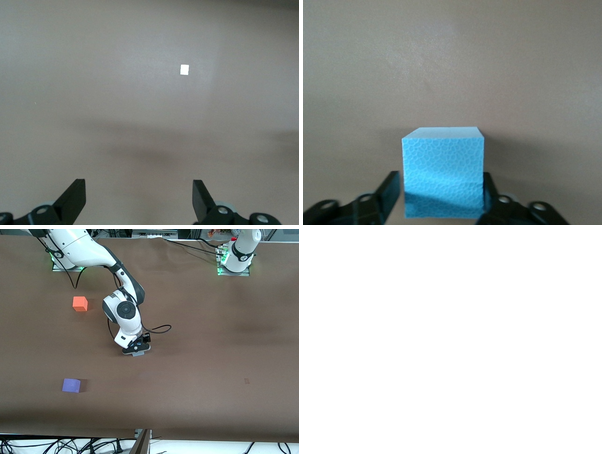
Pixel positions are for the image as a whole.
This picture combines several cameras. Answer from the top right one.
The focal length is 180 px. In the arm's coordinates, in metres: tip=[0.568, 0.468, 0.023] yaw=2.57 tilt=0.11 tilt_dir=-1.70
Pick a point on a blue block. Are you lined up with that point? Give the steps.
Blue block: pixel (443, 171)
Where the gripper would land: (441, 179)
Gap right in the picture ≈ 0.006 m
Gap up in the picture ≈ 0.018 m
Picture right, in the arm's axes = (cos(yaw), sin(yaw)) = (cos(2.57), sin(2.57)) = (-0.841, 0.541)
Picture up, in the arm's axes = (-sin(yaw), cos(yaw)) = (-0.541, -0.841)
Move = gap right · picture right + gap up · picture up = 0.006 · (-0.841, 0.541) + 0.018 · (-0.541, -0.841) = (-0.015, -0.012) m
New position = tip + move = (0.568, 0.468) + (-0.015, -0.012) = (0.553, 0.456) m
Length of the move = √((-0.015)² + (-0.012)²) = 0.019 m
Lined up (within 0.02 m)? 0.019 < 0.02, so yes
